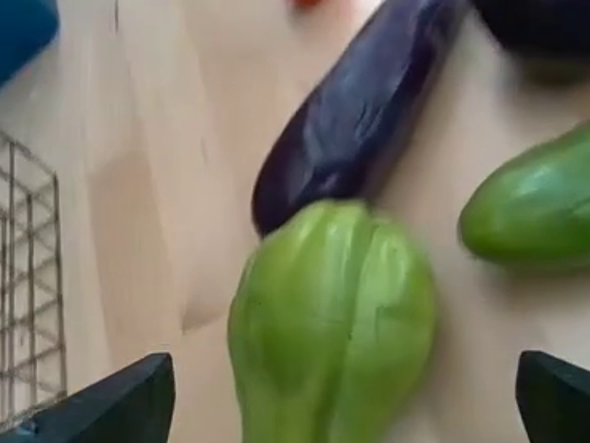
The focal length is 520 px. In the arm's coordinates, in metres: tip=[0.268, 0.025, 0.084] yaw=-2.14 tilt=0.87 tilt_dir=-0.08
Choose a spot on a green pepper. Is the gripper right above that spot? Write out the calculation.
Green pepper: at (330, 352)
Going straight down, the gripper lands at: (447, 421)
Offset right in the image ≈ -0.021 m
Offset up in the image ≈ 0.016 m
Image right, in the arm's axes = (cos(yaw), sin(yaw)) = (cos(-2.14), sin(-2.14)) = (-0.539, -0.842)
Image up, in the arm's axes = (-sin(yaw), cos(yaw)) = (0.842, -0.539)
Move = offset right * image right + offset up * image up = -0.021 * (-0.539, -0.842) + 0.016 * (0.842, -0.539) = (0.025, 0.009) m
New position = tip + move = (0.268, 0.025) + (0.025, 0.009) = (0.293, 0.034) m
Length of the move = sqrt(0.025^2 + 0.009^2) = 0.027 m
Lined up (within 0.02 m)? 0.027 >= 0.02, so no
